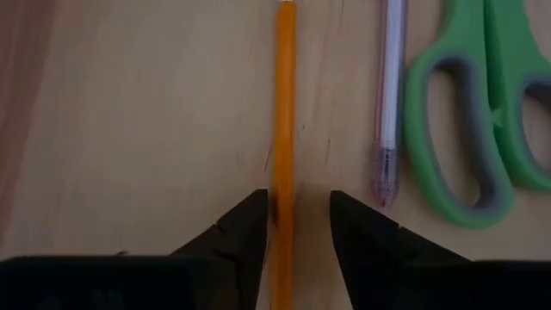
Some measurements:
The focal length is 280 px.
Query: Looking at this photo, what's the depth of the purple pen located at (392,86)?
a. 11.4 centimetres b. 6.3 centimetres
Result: a.
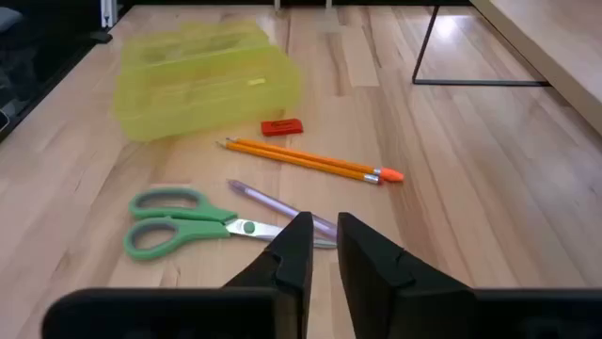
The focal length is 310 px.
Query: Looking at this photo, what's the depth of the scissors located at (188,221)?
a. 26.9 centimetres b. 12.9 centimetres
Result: a.
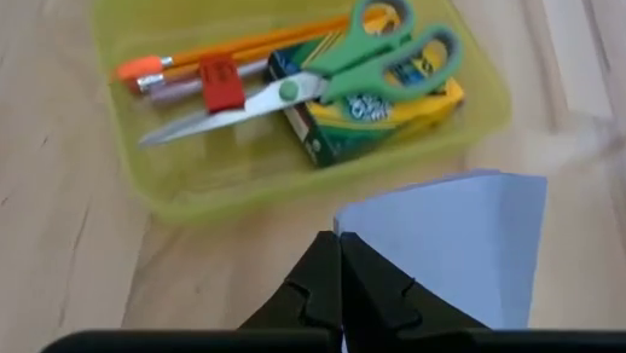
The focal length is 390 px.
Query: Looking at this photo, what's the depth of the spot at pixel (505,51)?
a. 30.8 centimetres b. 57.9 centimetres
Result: a.
